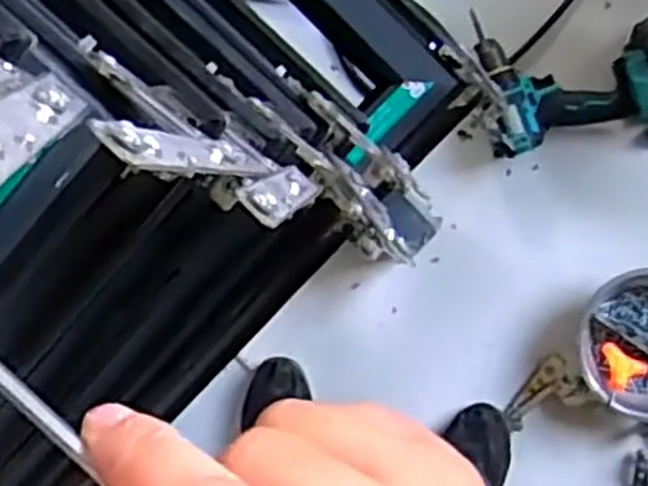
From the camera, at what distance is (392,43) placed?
819 mm

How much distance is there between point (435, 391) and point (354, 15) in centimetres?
51.4

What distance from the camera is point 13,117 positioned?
0.28 m

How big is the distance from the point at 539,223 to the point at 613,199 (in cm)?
9.7

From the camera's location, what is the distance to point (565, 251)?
3.540 ft

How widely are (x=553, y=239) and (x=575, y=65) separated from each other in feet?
0.72

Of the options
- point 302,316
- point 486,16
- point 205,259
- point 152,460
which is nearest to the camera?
point 152,460

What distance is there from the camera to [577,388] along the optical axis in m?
1.09

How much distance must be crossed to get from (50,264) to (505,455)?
2.701ft

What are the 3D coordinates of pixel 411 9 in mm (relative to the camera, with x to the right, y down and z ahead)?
(85, -228, 841)

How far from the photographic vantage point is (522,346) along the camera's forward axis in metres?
1.10

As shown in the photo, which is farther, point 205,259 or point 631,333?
point 631,333

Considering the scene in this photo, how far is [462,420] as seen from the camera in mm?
1093

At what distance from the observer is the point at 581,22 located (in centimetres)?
103.6

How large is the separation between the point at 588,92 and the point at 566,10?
10.8 centimetres

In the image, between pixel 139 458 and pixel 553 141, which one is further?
pixel 553 141

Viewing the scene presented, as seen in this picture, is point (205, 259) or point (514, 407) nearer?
point (205, 259)

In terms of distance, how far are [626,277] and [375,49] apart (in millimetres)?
464

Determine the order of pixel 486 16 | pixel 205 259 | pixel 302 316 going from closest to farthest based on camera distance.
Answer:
pixel 205 259 → pixel 486 16 → pixel 302 316

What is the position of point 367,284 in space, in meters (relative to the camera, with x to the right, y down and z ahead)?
(0.057, 0.054, 1.129)

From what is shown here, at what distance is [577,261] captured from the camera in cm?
107.5

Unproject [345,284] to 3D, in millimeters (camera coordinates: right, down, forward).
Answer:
(29, 54, 1137)

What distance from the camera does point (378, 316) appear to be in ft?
3.71
